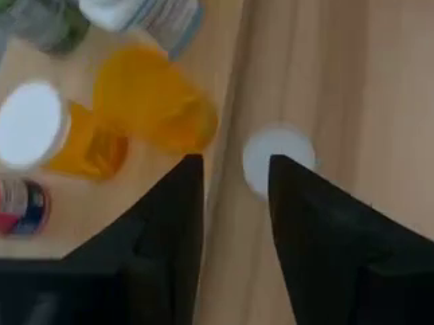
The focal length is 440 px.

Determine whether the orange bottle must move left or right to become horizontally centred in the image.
Right.
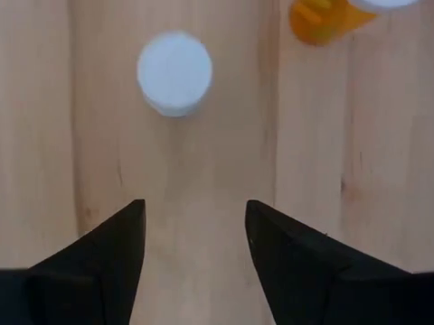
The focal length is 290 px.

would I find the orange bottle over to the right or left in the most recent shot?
Right.
